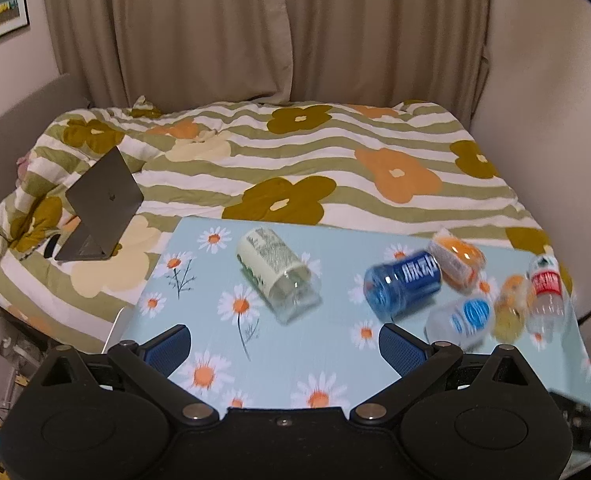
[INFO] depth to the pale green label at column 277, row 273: 324 millimetres.
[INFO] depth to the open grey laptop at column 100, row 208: 628 millimetres.
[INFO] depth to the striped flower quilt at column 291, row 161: 913 millimetres.
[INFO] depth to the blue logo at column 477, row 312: 282 millimetres.
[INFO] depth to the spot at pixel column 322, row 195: 753 millimetres.
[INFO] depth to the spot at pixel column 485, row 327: 279 millimetres.
